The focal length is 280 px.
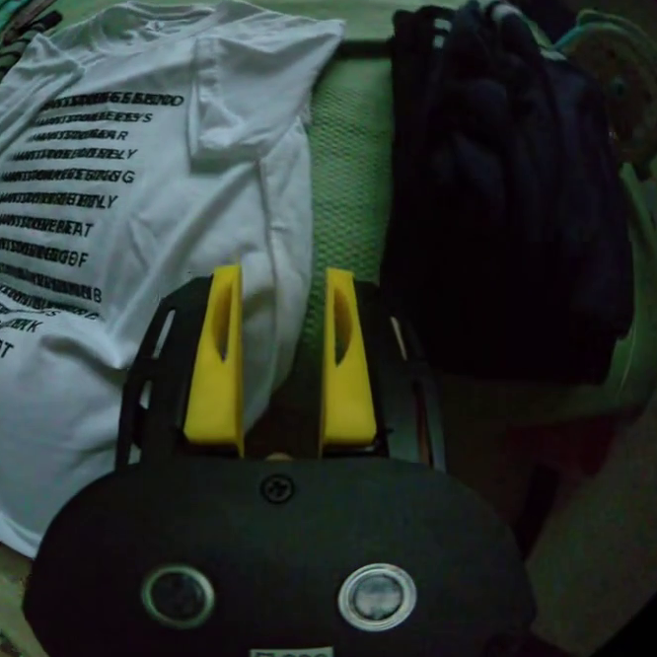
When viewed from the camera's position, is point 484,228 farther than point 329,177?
No

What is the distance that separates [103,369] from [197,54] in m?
0.329

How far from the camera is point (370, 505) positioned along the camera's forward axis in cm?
5.0

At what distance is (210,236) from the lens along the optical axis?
186 mm

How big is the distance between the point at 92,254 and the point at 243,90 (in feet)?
0.697

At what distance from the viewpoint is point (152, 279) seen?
17.5cm

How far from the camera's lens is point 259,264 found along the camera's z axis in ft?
0.634

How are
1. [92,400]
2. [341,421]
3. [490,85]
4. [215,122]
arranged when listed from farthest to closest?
[215,122] > [92,400] > [490,85] > [341,421]

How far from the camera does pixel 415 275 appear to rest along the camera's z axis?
15.1cm

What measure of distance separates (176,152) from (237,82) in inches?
4.10

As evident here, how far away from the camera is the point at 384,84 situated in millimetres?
232

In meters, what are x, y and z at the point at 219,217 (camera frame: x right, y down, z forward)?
(-0.082, -0.083, 0.187)

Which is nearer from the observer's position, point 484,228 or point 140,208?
point 484,228

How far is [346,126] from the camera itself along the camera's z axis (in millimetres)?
220

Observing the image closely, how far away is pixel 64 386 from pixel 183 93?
0.295m

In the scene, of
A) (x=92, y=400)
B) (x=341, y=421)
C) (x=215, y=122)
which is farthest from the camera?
(x=215, y=122)

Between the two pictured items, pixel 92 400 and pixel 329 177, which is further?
pixel 329 177

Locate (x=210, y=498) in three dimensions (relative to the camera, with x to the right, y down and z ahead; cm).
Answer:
(-2.1, 3.4, 4.6)

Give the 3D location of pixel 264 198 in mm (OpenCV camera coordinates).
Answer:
(-48, -100, 194)

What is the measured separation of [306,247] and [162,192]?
0.128m

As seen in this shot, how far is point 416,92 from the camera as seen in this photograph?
155 millimetres

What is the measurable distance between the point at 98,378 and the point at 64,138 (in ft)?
0.841

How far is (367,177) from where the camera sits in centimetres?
21.8
